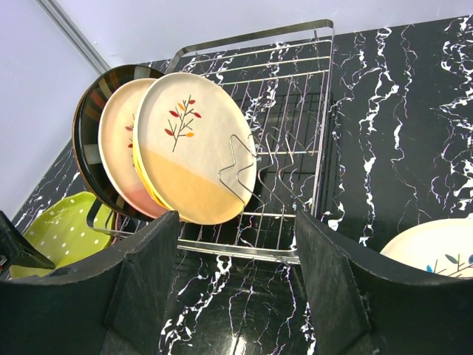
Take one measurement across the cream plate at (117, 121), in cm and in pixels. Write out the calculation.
Actual span ≈ 16.4 cm
Opposite edges: (125, 83), (134, 208)
Apparent span = √((134 - 125)² + (208 - 83)²) = 125 px
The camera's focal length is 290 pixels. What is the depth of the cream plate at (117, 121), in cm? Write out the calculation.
Depth = focal length × actual span / apparent span = 290 × 16.4 / 125 = 38.0 cm
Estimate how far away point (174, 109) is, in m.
0.369
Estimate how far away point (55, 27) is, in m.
0.776
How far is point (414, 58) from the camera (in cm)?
50.8
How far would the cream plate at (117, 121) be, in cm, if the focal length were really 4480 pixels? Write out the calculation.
Depth = focal length × actual span / apparent span = 4480 × 16.4 / 125 = 587.8 cm
